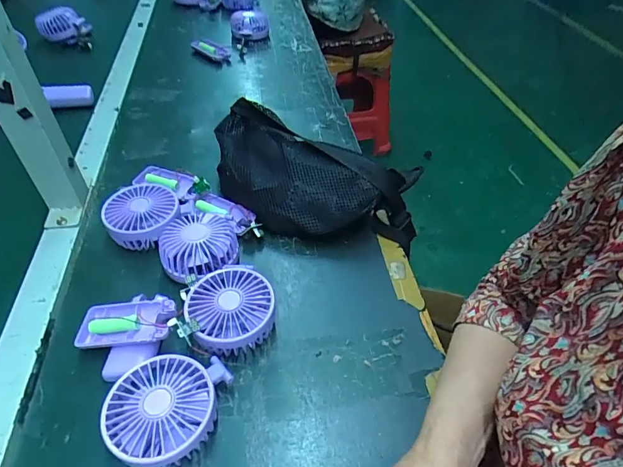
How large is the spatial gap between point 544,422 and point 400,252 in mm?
288

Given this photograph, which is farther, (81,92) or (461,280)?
(461,280)

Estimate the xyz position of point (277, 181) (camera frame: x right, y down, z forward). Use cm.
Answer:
(-4.1, -6.4, 50.1)

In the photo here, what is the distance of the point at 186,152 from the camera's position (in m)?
0.65

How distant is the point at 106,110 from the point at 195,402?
58.2 cm

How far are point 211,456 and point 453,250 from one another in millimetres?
1443

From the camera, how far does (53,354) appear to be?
41.0 centimetres

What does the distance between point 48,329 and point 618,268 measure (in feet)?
1.62

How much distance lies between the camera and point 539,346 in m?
0.26

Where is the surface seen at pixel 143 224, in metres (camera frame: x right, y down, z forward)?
(-0.200, -0.011, 0.491)

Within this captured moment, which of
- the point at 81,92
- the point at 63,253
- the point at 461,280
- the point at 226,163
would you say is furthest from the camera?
the point at 461,280

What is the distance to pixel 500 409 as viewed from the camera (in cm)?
26.8

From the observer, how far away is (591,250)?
255 millimetres

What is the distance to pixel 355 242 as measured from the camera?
1.711ft

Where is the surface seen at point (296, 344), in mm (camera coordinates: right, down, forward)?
(-15, 116, 421)

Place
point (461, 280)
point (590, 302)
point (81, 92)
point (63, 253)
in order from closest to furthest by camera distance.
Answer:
point (590, 302), point (63, 253), point (81, 92), point (461, 280)

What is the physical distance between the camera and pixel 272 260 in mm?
503

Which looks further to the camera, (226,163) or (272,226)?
(226,163)

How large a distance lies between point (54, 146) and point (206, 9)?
31.73 inches

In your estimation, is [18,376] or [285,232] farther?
[285,232]

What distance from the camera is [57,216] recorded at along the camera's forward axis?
0.54 metres

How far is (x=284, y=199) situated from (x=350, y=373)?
0.21 meters

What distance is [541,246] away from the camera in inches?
11.97
